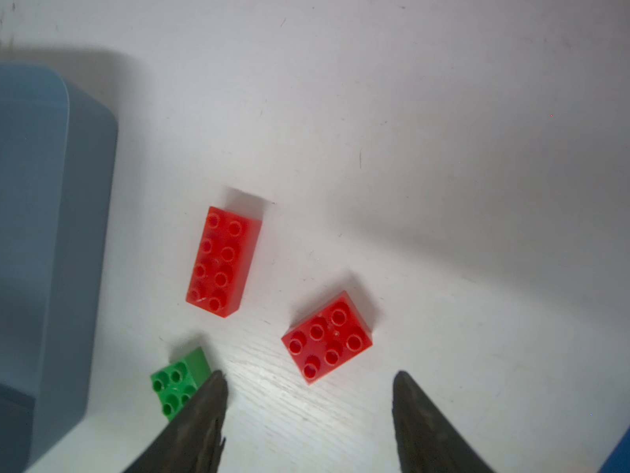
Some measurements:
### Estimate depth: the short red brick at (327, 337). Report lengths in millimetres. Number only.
162

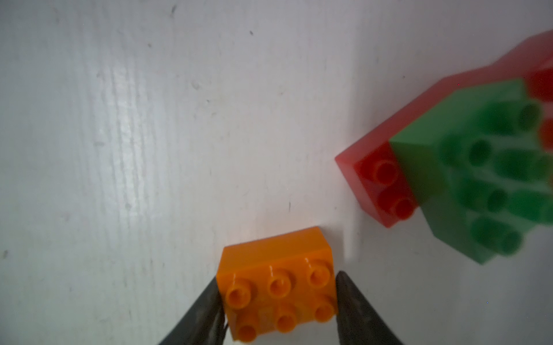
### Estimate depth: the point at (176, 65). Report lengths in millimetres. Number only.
78

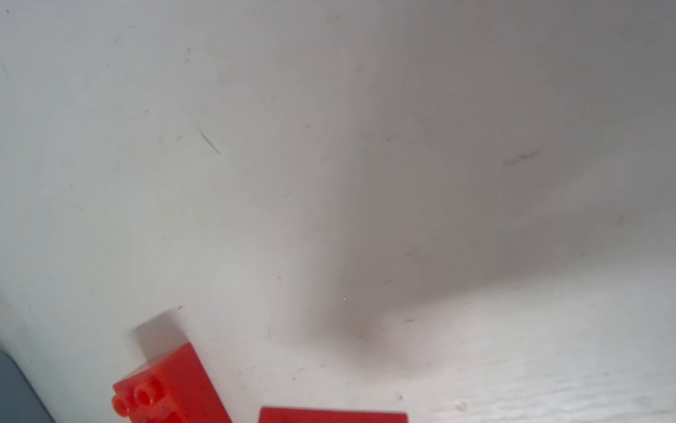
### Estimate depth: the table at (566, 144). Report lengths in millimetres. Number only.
105

